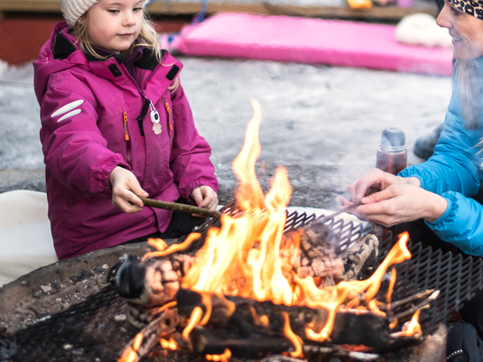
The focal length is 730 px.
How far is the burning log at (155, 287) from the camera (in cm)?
181.0
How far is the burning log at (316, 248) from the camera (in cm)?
203.5
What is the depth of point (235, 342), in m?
1.729
